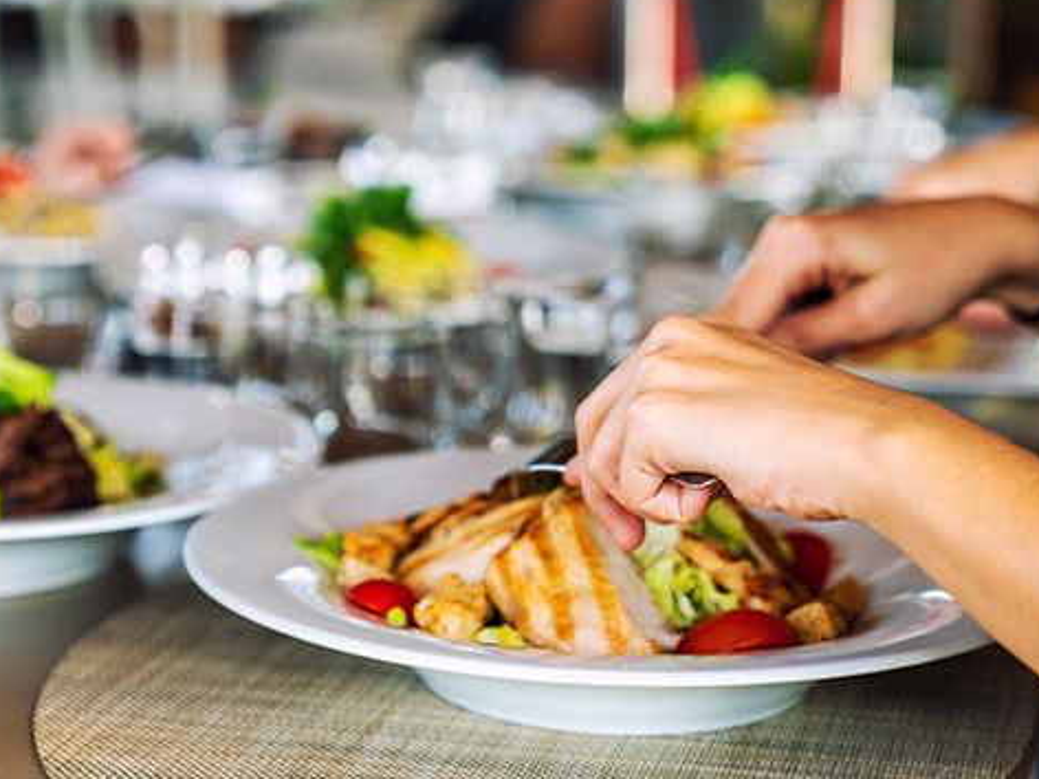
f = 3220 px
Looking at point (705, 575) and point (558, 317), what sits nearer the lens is point (705, 575).
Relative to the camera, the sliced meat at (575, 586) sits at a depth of 115.3 cm.
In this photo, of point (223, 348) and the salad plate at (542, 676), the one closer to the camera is the salad plate at (542, 676).
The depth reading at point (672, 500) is 111.5 cm.
